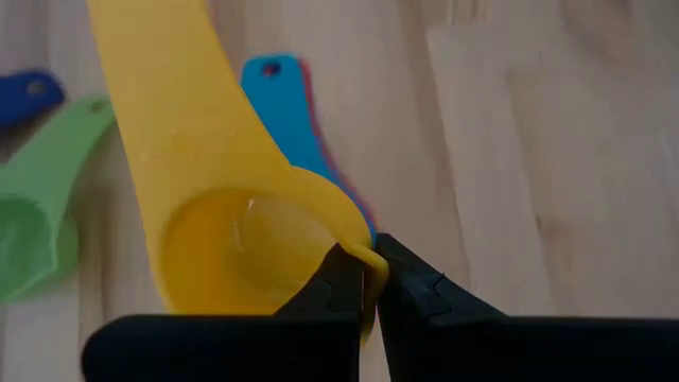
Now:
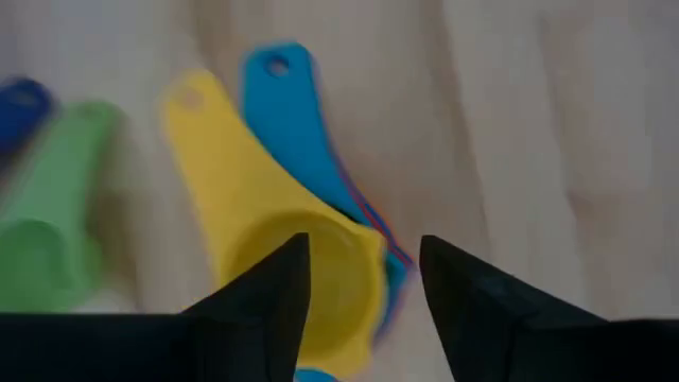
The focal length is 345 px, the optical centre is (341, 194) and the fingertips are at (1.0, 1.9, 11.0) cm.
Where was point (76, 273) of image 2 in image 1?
[51, 252]
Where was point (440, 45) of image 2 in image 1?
[428, 82]
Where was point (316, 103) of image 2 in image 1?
[309, 106]
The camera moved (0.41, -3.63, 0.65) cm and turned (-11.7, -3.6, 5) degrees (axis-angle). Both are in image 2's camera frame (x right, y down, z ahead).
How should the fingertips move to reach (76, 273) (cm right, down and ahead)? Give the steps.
Match in image 1: (51, 252)
Lens distortion: small
Without the rotation = (51, 252) rotated by (11.7, 3.6, -5) degrees = (94, 202)
Shift in y = 202 − 273 = -71 px
Pixels from centre = 202 − 194 = 8 px
Depth = (focal length × move down − pixels from centre × move ahead) / shift = (345 × (-3.63) − 8 × 0.65) / (-71) = (-1252.35 − 5.2) / (-71) = -1257.55 / (-71) = 17.7 cm
Right of the camera ≈ -13.8 cm
Down from the camera ≈ 4.1 cm
From the fingertips = (right, down, depth) − fingertips = (-13.8, 4.1, 17.7) − (1.0, 1.9, 11.0) = (-14.8, 2.2, 6.7) cm
Is that point where the fingertips would close? no
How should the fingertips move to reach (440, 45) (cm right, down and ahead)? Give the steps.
Match in image 1: (428, 82)
Lens distortion: small
Without the rotation = (428, 82) rotated by (11.7, 3.6, -5) degrees = (447, -15)
Shift in y = -15 − 45 = -60 px
Pixels from centre = -15 − 194 = -209 px
Depth = (focal length × move down − pixels from centre × move ahead) / shift = (345 × (-3.63) − (-209) × 0.65) / (-60) = (-1252.35 − (-135.85)) / (-60) = -1116.5 / (-60) = 18.6 cm
Right of the camera = (x − centre x) × depth / focal length = (440 − 341) × 18.6 / 345 = 5.3 cm
Down from the camera = (y − centre y) × depth / focal length = (45 − 194) × 18.6 / 345 = -8.0 cm
From the fingertips = (right, down, depth) − fingertips = (5.3, -8.0, 18.6) − (1.0, 1.9, 11.0) = (4.3, -9.9, 7.6) cm
Is that point where the fingertips would close? no
